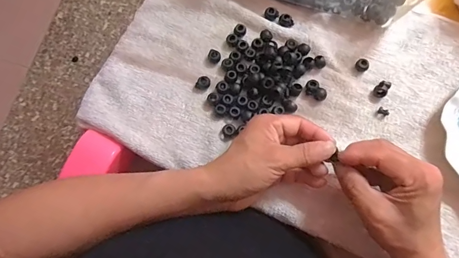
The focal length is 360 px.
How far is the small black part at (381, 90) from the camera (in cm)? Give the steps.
Opposite edges: (385, 81), (377, 97)
Actual span ≈ 2.2 cm
Apparent span = √((385 - 377)² + (97 - 81)²) = 18 px
Depth = focal length · actual span / apparent span = 360 · 2.2 / 18 = 44.0 cm
